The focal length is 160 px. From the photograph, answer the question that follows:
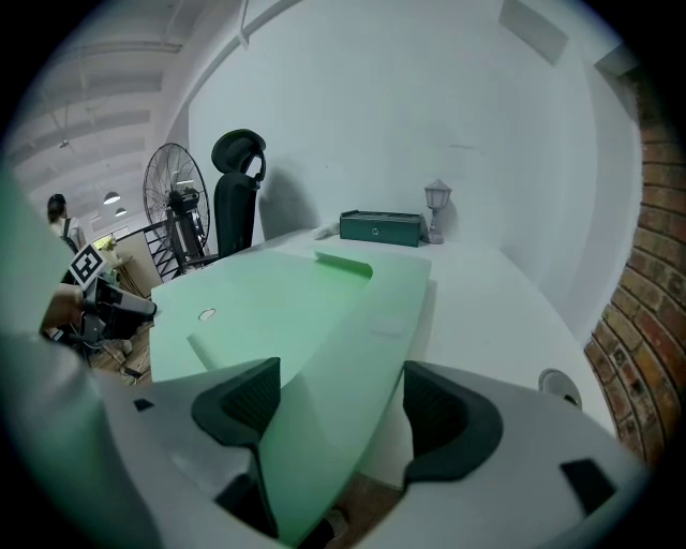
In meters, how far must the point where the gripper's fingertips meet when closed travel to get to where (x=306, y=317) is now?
0.052

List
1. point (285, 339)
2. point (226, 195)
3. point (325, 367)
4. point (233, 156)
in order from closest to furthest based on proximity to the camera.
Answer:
point (325, 367) < point (285, 339) < point (226, 195) < point (233, 156)

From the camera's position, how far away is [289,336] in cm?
13.3

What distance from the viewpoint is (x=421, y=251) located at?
1.257 ft

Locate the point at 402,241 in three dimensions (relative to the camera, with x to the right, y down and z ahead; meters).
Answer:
(0.160, -0.097, 0.417)

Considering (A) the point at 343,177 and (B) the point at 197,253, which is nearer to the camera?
(A) the point at 343,177

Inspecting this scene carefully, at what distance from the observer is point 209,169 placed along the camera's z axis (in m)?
0.890

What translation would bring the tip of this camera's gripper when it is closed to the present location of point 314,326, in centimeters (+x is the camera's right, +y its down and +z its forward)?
(-1.9, -0.9, 3.4)

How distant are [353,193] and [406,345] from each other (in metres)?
0.575

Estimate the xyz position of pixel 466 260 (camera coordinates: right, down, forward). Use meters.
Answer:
(0.295, -0.042, 0.330)

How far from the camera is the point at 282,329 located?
0.450 feet

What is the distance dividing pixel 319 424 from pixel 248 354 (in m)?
0.090

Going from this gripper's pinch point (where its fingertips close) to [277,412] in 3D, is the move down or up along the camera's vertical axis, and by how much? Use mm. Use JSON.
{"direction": "down", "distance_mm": 21}

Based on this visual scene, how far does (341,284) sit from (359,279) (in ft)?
0.081

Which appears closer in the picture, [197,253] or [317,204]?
[317,204]

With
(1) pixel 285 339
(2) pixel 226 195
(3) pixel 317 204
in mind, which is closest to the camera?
(1) pixel 285 339

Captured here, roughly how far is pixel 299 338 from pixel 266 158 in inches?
35.16

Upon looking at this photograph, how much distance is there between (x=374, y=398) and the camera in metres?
0.073

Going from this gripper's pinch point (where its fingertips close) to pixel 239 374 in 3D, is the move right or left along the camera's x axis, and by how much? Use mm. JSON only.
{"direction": "left", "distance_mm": 39}

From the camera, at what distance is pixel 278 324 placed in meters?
0.142

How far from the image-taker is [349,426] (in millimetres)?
61

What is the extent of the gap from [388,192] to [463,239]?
0.292 m

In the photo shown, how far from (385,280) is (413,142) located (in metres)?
0.516

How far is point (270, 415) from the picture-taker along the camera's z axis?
0.065m

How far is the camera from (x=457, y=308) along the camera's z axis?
19.0 centimetres

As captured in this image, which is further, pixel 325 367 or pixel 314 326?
pixel 314 326

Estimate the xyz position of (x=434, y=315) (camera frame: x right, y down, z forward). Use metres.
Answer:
(0.113, 0.048, 0.183)
